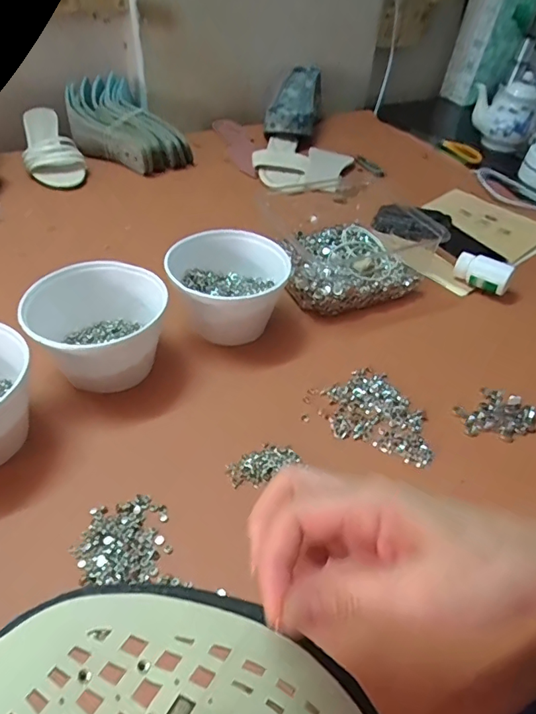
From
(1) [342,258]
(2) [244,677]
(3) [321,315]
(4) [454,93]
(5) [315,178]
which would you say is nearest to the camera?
(2) [244,677]

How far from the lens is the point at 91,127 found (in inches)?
34.98

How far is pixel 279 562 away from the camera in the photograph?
0.21 m

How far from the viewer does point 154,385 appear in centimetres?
50.0

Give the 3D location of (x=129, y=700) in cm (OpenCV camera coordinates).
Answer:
(-5.9, 14.7, 21.1)

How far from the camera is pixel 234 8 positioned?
1045mm

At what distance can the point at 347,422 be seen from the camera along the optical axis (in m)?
0.47

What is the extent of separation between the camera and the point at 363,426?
1.538 ft

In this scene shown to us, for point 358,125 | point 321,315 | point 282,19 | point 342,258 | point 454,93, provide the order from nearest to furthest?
point 321,315 < point 342,258 < point 282,19 < point 358,125 < point 454,93

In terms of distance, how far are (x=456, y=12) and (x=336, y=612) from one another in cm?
186.9

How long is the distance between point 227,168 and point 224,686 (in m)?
0.87

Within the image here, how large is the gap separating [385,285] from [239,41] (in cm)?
80.7

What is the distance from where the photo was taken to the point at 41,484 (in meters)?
0.42

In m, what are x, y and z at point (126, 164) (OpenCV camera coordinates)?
(-0.256, -0.348, 0.891)

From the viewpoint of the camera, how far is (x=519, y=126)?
1346 millimetres

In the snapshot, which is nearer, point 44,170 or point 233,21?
point 44,170

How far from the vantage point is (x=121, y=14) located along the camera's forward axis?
934mm

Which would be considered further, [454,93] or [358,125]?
[454,93]

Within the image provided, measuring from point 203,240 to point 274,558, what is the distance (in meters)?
0.44

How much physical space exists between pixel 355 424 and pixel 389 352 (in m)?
0.32

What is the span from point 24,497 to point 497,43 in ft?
6.00

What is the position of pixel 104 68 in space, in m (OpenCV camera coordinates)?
(-0.339, -0.601, 1.026)

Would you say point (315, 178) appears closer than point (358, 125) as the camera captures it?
Yes
